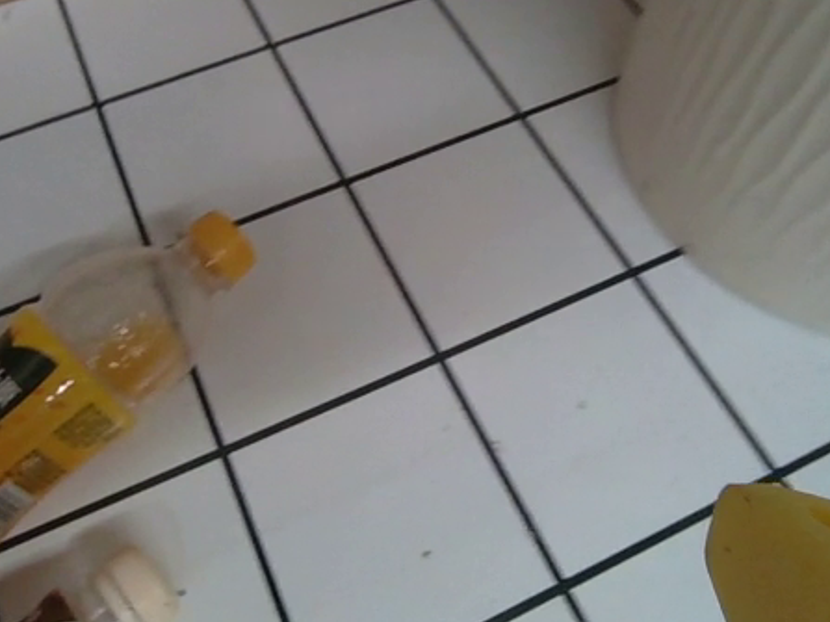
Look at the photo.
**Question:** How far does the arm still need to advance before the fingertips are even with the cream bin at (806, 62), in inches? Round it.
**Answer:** 6 inches.

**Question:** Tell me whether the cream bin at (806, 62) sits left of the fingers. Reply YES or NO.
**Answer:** NO.

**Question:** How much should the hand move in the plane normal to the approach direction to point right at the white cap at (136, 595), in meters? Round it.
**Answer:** Left by 0.07 meters, down by 0.14 meters.

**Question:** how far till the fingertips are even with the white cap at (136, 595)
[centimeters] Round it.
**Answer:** 10 centimeters.

